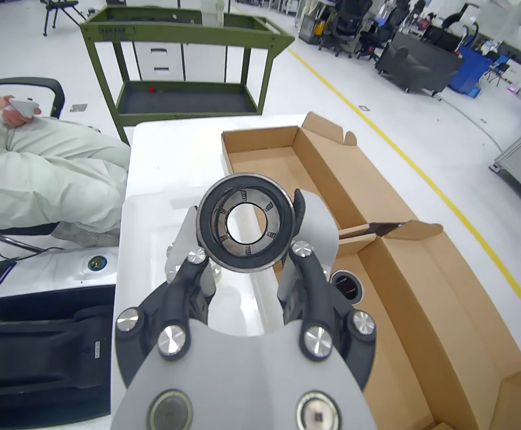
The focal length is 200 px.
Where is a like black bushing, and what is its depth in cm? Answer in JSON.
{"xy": [345, 286], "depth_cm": 29.9}
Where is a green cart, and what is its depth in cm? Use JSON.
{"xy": [190, 35], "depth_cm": 63.0}
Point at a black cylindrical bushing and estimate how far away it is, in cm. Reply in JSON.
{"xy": [246, 222], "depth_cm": 35.5}
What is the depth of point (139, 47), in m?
1.393
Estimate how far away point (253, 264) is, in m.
0.102
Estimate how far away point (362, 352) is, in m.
0.060
